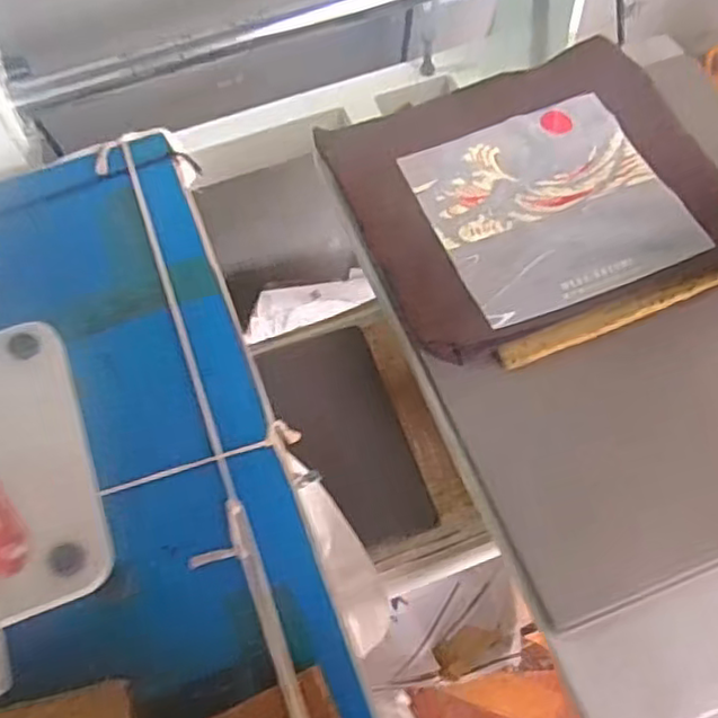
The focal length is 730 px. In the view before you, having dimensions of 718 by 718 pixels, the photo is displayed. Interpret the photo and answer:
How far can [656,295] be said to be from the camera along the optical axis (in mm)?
586

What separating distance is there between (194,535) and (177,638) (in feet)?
0.209

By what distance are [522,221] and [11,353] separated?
1.357ft

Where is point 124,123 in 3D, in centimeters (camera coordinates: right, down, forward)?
(-30.2, -30.2, 98.1)

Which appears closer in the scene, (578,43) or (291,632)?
(291,632)

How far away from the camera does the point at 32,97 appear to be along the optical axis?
0.723 m

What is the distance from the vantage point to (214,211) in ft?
4.085

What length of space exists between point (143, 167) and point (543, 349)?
37.5 centimetres

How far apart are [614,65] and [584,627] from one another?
0.550 m

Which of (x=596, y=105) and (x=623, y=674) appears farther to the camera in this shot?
(x=596, y=105)

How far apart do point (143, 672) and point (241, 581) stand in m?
0.078

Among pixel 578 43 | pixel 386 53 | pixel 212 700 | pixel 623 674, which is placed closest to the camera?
pixel 212 700

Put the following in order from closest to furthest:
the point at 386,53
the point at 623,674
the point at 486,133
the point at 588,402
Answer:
the point at 623,674, the point at 588,402, the point at 486,133, the point at 386,53

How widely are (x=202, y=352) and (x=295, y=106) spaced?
478mm

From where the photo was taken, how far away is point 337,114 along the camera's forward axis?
931mm

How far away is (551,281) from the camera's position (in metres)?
0.599

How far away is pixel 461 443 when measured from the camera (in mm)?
567

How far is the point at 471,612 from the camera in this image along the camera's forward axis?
106.1cm

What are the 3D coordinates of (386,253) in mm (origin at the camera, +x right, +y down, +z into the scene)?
(24, -89, 628)

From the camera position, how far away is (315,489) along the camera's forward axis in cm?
60.2

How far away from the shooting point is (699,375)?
1.906ft

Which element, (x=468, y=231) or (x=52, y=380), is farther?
(x=468, y=231)

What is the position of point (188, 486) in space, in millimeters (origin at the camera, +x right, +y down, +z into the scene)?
(-112, 85, 480)
